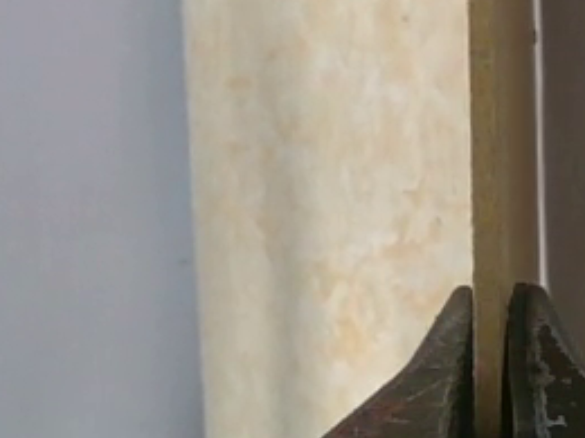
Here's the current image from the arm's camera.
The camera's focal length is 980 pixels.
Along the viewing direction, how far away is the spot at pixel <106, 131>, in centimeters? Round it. Approx. 98 cm
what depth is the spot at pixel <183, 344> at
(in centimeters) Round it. Approx. 102 cm
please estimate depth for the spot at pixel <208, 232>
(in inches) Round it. Approx. 36 in
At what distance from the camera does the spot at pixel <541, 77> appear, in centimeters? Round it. Approx. 39 cm
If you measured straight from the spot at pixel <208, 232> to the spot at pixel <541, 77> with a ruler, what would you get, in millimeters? Approx. 546 mm
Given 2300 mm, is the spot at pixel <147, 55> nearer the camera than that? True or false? True
